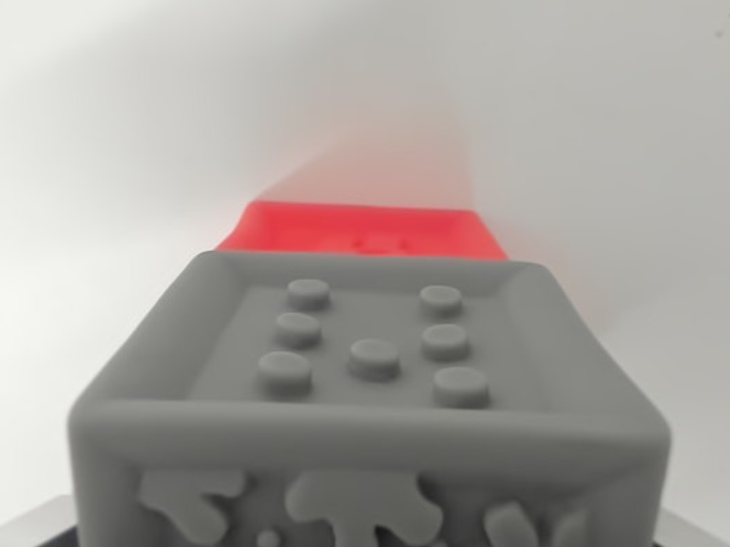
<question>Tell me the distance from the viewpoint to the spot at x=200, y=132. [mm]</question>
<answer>157</answer>
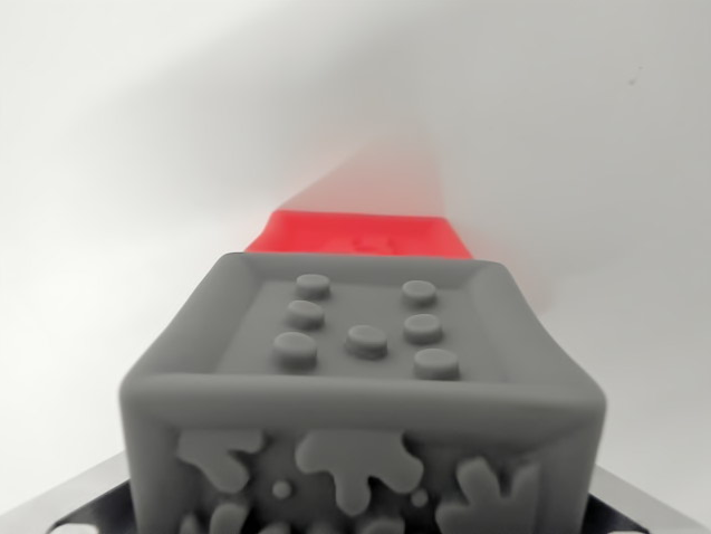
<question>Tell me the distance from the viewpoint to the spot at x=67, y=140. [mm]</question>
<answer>167</answer>
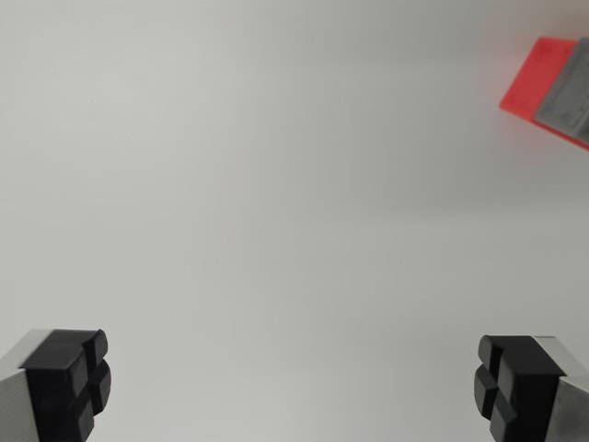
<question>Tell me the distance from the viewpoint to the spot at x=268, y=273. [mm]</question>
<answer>412</answer>
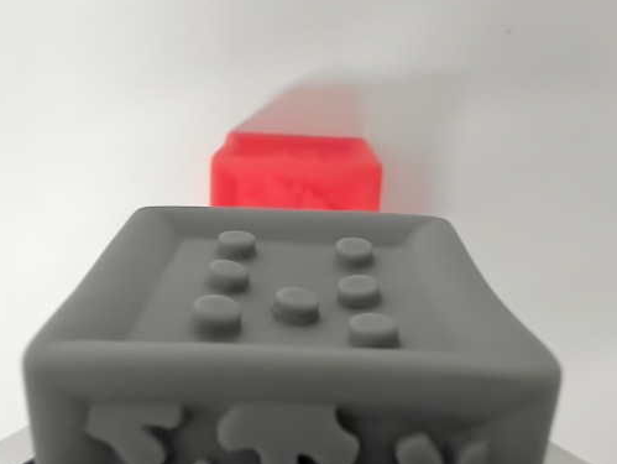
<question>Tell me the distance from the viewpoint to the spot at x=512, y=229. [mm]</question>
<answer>252</answer>
